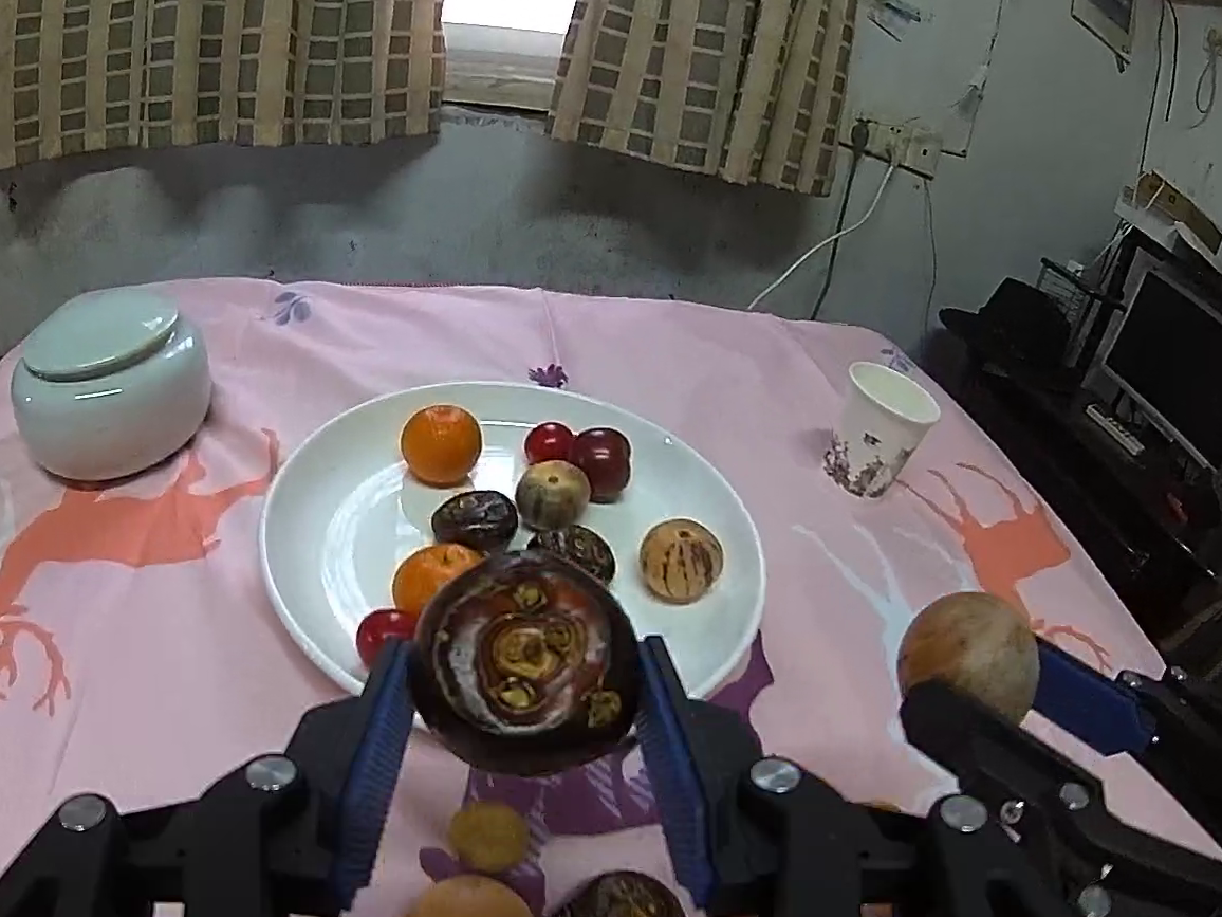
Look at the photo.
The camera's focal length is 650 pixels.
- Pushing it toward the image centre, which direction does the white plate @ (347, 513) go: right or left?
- right
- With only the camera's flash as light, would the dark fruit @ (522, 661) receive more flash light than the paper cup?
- yes
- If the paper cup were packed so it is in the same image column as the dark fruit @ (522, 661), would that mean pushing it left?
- yes
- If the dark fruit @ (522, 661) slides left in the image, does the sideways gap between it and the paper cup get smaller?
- no
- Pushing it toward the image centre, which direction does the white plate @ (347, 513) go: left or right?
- right
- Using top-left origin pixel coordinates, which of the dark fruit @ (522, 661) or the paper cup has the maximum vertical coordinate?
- the dark fruit
